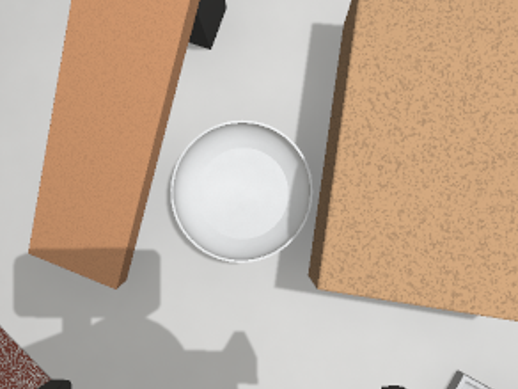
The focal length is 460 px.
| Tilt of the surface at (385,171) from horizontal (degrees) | 0 |
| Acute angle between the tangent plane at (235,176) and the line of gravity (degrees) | 90 |
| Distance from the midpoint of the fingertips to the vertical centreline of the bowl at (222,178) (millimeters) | 71 |
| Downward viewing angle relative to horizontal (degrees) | 85 |
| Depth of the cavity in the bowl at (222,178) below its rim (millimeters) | 17 |
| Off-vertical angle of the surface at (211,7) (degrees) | 0 |
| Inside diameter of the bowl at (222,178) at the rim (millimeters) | 87 |
